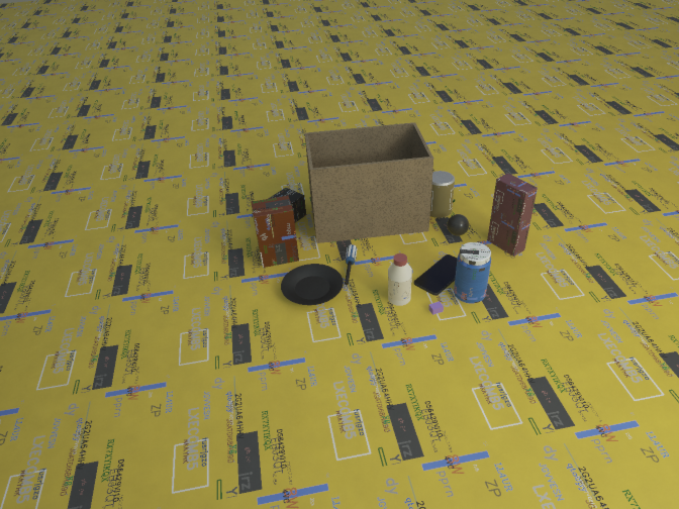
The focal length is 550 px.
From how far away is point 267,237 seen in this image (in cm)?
132.5

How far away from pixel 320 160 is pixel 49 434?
911mm

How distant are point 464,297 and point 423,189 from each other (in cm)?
30.7

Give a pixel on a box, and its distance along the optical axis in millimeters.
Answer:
(511, 213), 1309 millimeters

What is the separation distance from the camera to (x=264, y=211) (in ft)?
4.254

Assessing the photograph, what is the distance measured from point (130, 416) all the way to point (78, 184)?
97.9 cm

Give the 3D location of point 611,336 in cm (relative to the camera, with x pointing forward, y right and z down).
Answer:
(114.5, 56.8, 17.1)

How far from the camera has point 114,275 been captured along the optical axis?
54.44 inches

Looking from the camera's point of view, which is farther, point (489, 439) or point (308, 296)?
point (308, 296)

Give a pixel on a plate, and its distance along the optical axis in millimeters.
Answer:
(311, 284), 1314 millimeters

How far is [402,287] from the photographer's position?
1.214 meters

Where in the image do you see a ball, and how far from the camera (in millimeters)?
(458, 224), 1404 millimeters

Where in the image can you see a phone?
(438, 276)

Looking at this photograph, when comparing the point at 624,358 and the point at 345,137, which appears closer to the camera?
the point at 624,358

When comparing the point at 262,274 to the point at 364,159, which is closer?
the point at 262,274

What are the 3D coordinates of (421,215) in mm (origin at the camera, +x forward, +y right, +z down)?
(1429, 214, -102)

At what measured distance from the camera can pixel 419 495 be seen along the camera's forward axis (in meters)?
0.900

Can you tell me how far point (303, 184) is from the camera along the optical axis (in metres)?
1.683

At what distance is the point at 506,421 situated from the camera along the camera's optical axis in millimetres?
999

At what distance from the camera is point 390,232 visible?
145.2cm

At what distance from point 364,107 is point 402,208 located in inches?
32.60
